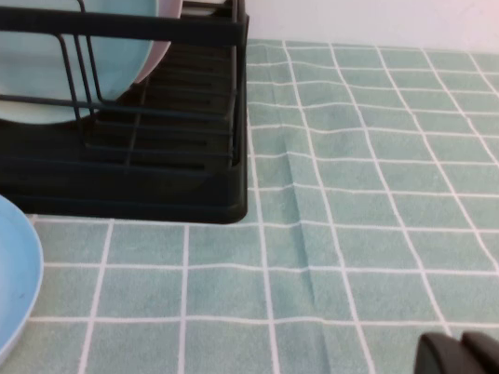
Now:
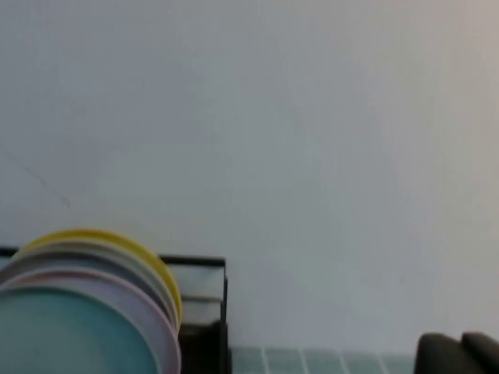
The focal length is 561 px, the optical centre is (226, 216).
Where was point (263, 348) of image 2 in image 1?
[285, 40]
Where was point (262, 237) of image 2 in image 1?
out of view
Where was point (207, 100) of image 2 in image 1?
out of view
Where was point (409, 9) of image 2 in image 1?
out of view
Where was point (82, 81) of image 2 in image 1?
out of view
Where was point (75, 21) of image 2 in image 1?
out of view
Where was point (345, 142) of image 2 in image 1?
out of view
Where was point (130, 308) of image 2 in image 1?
out of view
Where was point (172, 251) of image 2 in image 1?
out of view
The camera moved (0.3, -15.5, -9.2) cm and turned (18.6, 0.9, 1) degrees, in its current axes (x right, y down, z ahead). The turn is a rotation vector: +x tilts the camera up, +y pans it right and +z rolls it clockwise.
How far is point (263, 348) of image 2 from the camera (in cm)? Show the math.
Match in image 1: (285, 40)
Lens distortion: small
With the camera's turn undone = (285, 40) rotated by (-18.6, -0.9, -1) degrees = (272, 227)
Shift in y = 227 - 348 = -121 px
Pixels from centre = 227 - 216 = 11 px
Depth = (focal length * move down - pixels from centre * move ahead) / shift = (561 * (-15.5) - 11 * (-9.2)) / (-121) = (-8695.5 - (-101.2)) / (-121) = -8594.3 / (-121) = 71.0 cm
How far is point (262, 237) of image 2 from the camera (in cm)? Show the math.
Match in image 1: out of view, so can't triangulate
Estimated depth: about 66.8 cm
